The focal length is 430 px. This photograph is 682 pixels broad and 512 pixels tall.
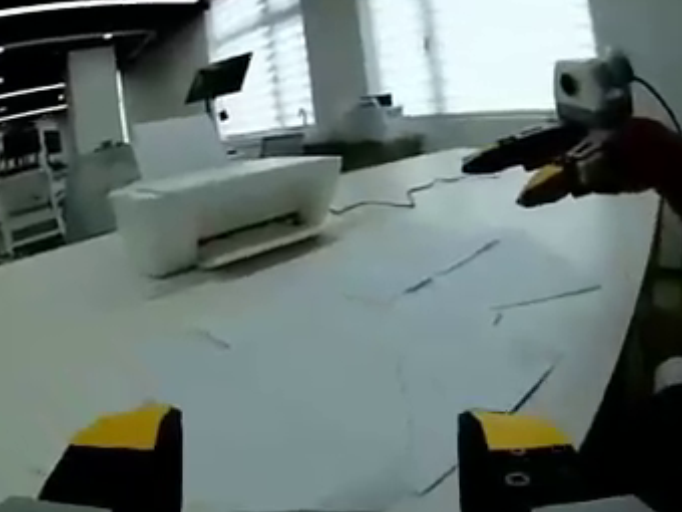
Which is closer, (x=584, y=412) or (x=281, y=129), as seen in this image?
(x=584, y=412)

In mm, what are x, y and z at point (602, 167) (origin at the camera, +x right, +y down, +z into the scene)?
(238, -73, 324)

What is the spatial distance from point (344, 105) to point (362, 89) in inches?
9.04

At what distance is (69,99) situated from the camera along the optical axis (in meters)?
4.528

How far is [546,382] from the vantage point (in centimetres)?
31.5

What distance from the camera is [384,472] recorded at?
25.5cm

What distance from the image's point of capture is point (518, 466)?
8.0 centimetres

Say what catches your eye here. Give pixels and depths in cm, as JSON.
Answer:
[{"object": "scattered papers", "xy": [346, 370], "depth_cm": 38.1}, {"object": "white printer", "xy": [223, 211], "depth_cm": 73.2}, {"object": "white table", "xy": [3, 360], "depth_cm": 39.9}]

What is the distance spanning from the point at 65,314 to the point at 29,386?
21.4cm

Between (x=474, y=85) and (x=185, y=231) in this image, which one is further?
(x=474, y=85)

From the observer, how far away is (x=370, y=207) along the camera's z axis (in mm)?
1018

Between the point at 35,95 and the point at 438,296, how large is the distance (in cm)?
705.8

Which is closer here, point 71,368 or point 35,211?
point 71,368

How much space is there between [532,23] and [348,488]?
8.735 ft

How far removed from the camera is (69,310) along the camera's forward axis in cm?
55.7

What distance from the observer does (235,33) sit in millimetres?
3971

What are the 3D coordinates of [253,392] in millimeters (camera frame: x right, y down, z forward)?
(-76, 122, 358)

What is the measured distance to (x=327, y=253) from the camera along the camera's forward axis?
0.714 m
